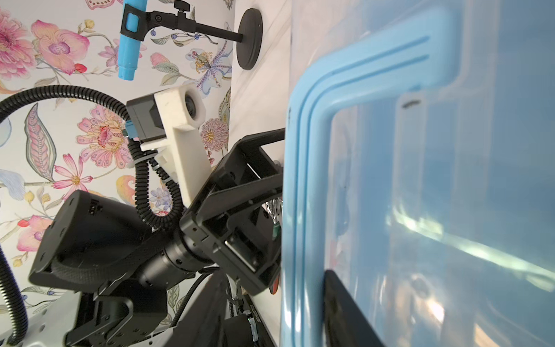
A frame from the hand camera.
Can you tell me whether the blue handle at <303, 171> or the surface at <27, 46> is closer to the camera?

the blue handle at <303, 171>

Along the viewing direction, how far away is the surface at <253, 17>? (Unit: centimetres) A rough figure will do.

43 cm

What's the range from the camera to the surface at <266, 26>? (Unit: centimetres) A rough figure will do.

42 cm

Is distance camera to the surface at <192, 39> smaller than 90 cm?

yes

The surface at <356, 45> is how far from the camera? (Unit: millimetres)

63 mm

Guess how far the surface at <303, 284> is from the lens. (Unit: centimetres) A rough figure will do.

9 cm

